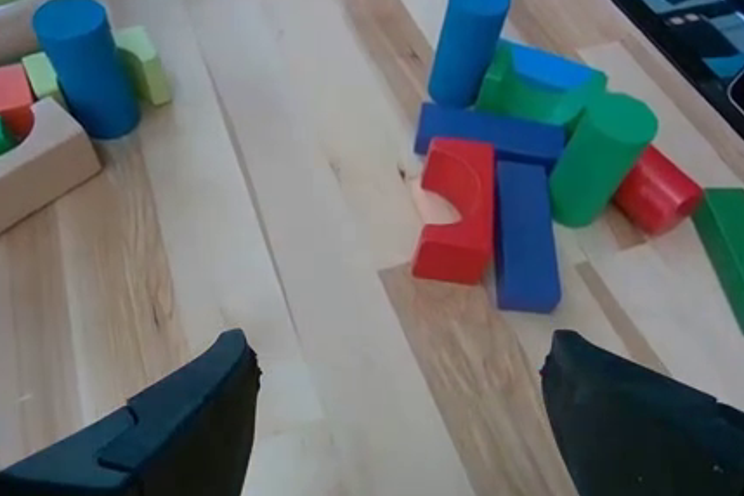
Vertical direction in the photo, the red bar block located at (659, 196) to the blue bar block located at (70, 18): up.
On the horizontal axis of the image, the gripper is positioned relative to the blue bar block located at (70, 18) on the right.
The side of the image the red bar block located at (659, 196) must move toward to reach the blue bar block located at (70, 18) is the left.
